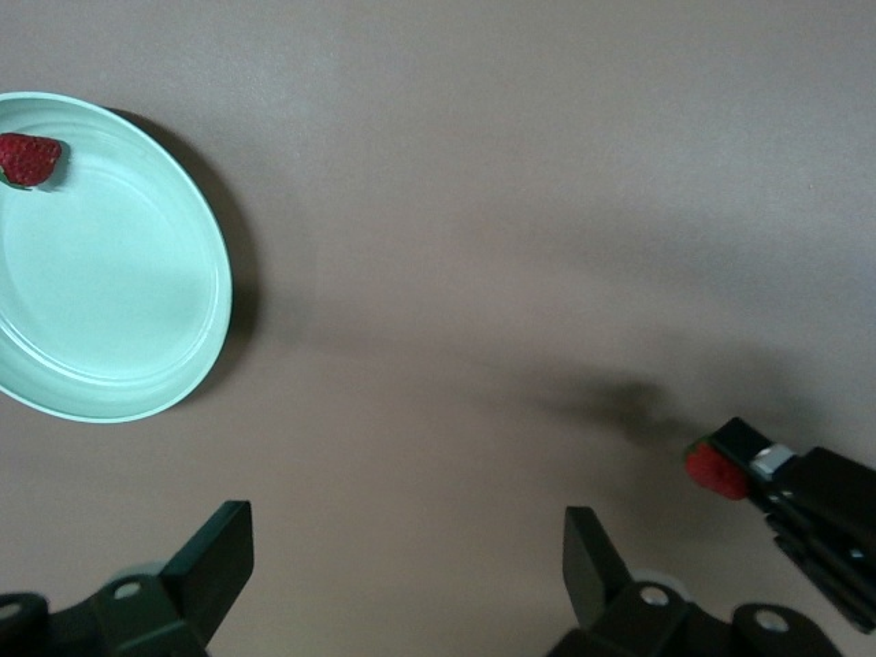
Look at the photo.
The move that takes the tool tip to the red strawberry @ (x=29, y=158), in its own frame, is 22 cm to the left, 15 cm up and 15 cm forward.
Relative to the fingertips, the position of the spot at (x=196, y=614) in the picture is lower.
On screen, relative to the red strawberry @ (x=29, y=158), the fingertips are lower.
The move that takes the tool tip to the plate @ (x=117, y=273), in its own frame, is 20 cm to the left, 9 cm up and 18 cm forward.
